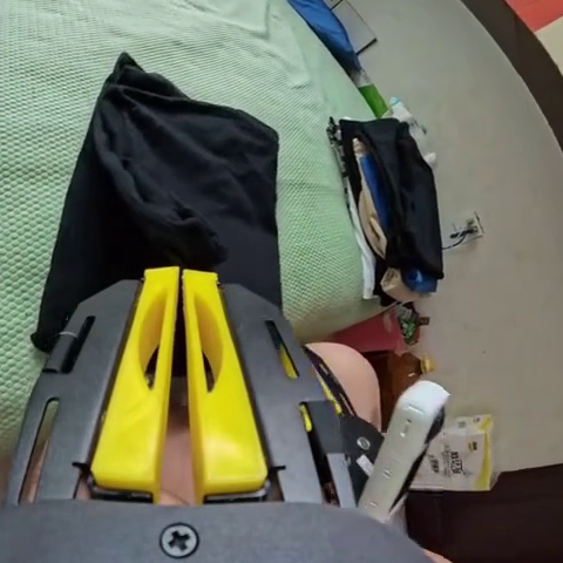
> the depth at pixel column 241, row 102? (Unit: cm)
58.7 cm
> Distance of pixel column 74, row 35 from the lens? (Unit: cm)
34.4 cm
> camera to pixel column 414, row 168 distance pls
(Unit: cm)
72.0 cm
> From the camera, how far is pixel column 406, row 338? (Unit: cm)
137.0 cm
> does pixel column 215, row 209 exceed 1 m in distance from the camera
No
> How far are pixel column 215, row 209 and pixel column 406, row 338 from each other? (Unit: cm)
117.9 cm
